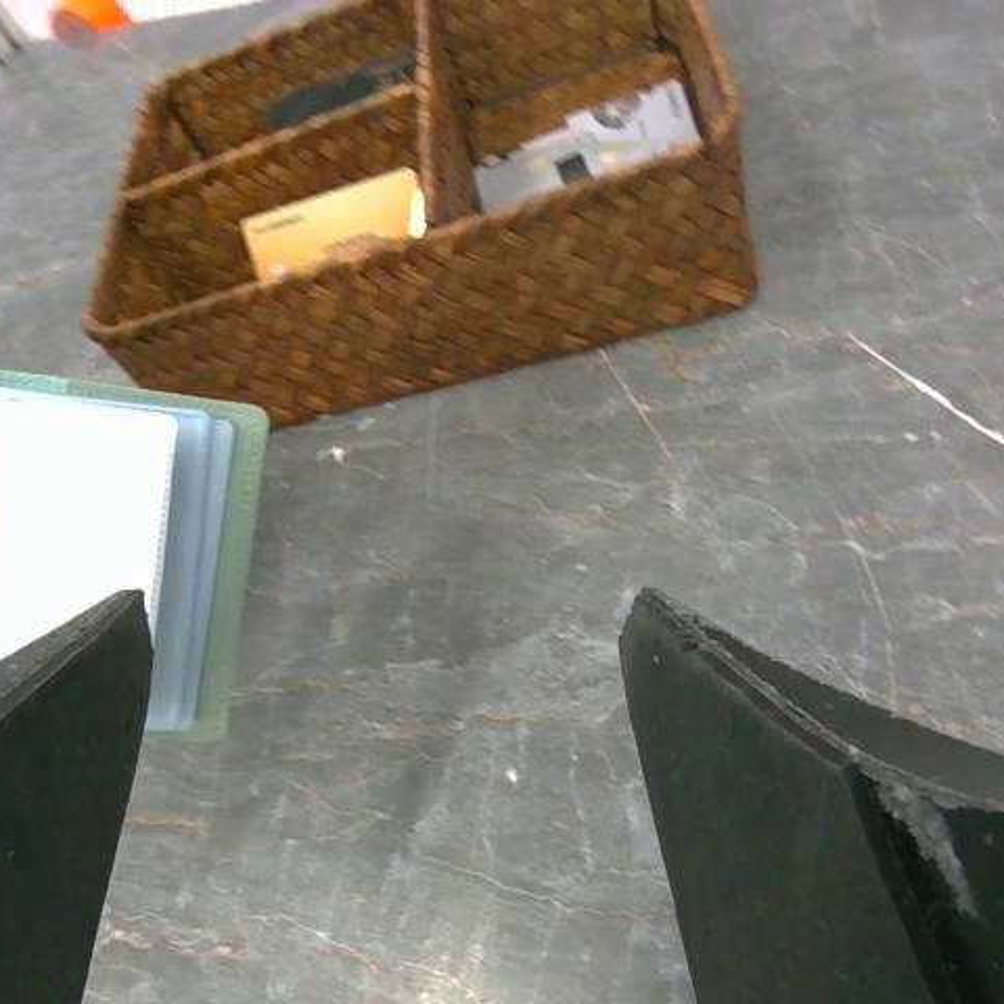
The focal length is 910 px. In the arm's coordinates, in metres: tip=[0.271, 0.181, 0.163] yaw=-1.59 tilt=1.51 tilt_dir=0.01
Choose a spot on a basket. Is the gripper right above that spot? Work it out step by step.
Basket: at (335, 220)
Where the gripper would land: (581, 844)
Error right in the image ≈ -0.071 m
Error up in the image ≈ 0.272 m
Image right, in the arm's axes = (cos(yaw), sin(yaw)) = (cos(-1.59), sin(-1.59)) = (-0.019, -1.000)
Image up, in the arm's axes = (-sin(yaw), cos(yaw)) = (1.000, -0.019)
Move = error right × image right + error up × image up = -0.071 × (-0.019, -1.000) + 0.272 × (1.000, -0.019) = (0.273, 0.066) m
New position = tip + move = (0.271, 0.181) + (0.273, 0.066) = (0.544, 0.247) m
Length of the move = √(0.273² + 0.066²) = 0.281 m
Lined up (within 0.02 m)? 0.281 ≥ 0.02, so no
